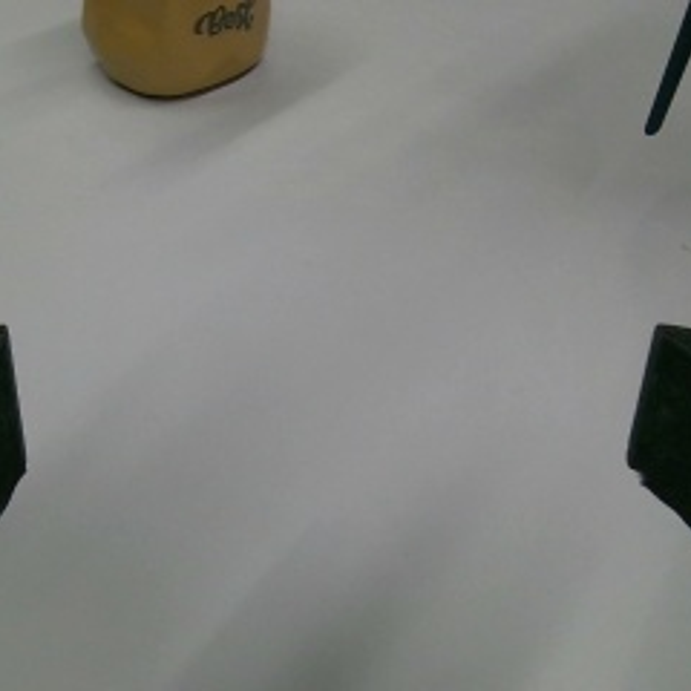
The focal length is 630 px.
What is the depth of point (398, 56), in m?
0.322
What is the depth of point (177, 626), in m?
0.141
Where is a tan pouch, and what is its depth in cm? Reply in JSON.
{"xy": [174, 47], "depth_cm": 25.6}
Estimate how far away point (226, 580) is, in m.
0.149
